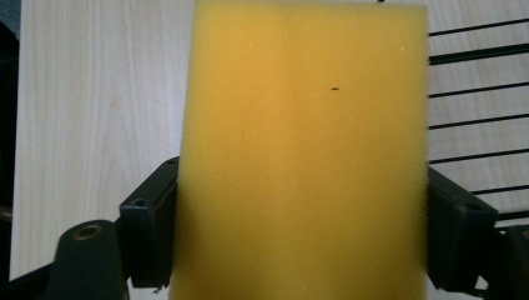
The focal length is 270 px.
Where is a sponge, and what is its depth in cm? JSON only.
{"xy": [302, 150], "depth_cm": 7.1}
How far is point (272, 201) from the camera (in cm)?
7.1
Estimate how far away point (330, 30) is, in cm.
7.3
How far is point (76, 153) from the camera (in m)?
0.183
